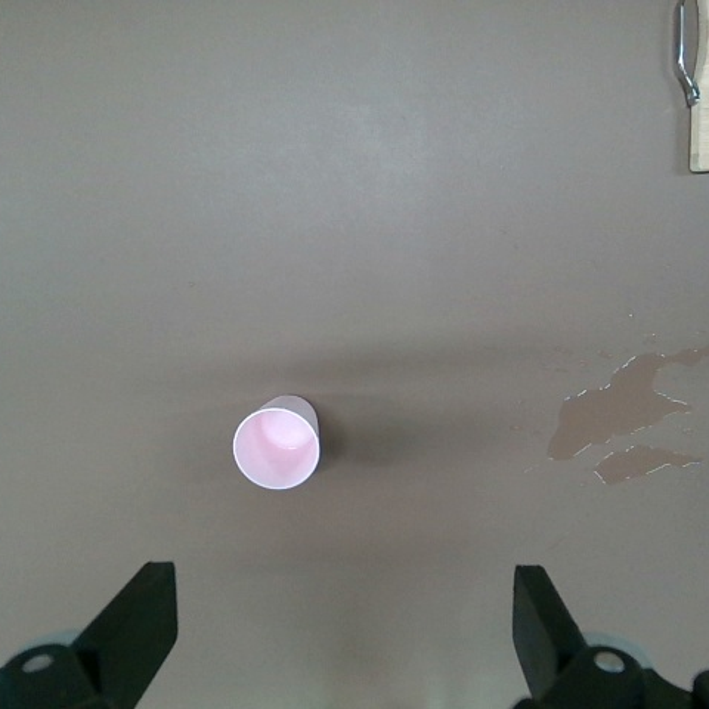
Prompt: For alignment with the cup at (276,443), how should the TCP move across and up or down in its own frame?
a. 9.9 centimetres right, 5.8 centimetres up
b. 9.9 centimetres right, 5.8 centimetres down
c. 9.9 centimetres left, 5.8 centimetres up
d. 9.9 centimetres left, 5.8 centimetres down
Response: d.

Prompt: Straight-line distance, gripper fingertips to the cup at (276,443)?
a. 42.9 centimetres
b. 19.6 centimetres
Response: a.

